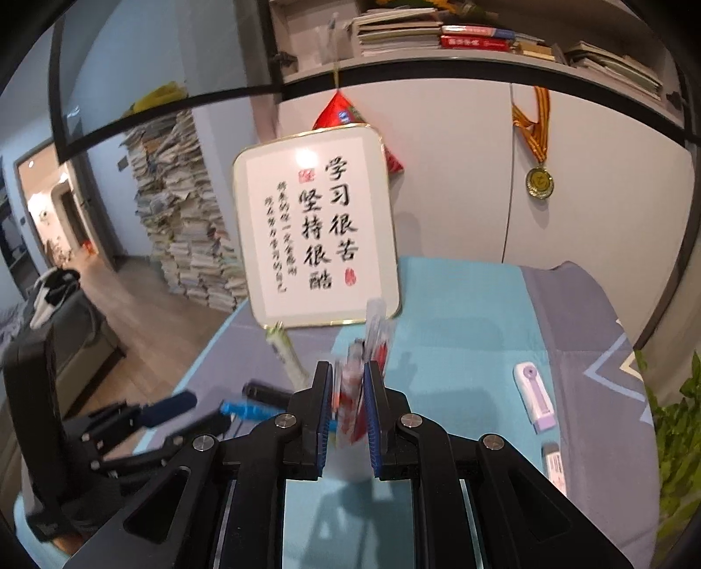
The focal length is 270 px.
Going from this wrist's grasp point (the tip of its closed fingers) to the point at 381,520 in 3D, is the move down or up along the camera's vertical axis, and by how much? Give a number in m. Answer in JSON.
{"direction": "down", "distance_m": 0.135}

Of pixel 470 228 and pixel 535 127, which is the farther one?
pixel 470 228

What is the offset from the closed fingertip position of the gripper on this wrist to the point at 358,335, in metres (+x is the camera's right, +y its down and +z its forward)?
(0.010, 0.005, 0.186)

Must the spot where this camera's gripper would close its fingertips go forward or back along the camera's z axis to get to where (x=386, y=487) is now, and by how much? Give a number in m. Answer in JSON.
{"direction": "forward", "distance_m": 0.050}

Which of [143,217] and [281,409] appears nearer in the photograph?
[281,409]

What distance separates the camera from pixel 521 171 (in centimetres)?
40.5

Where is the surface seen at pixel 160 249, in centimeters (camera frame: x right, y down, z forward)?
(-106.5, -28.3, 123.6)

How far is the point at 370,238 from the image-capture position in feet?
0.99

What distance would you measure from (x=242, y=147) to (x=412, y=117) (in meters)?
0.40

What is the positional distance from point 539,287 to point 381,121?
422 mm

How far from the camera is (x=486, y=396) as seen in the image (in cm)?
22.5

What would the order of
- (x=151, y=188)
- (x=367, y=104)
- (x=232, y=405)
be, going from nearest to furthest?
(x=232, y=405)
(x=367, y=104)
(x=151, y=188)

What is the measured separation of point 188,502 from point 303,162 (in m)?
0.32

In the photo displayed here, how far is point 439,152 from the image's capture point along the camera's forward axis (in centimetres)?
45.5

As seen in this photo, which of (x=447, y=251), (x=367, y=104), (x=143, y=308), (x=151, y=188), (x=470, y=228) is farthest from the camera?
(x=143, y=308)

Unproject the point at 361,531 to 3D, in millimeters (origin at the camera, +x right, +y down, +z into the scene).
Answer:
(10, 178, 150)

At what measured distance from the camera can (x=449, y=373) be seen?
0.837 ft

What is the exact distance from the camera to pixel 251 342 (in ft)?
1.08

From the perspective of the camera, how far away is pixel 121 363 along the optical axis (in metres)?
1.07

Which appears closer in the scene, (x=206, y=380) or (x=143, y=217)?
(x=206, y=380)

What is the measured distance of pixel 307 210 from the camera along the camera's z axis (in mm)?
301

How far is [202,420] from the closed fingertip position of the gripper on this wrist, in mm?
108

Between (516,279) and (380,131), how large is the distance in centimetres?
38.3

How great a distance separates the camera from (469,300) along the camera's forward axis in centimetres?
33.1

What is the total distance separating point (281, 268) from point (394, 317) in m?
0.15

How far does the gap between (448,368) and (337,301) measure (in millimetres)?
150

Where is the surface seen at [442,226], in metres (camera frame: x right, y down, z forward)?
(0.208, -0.163, 0.557)
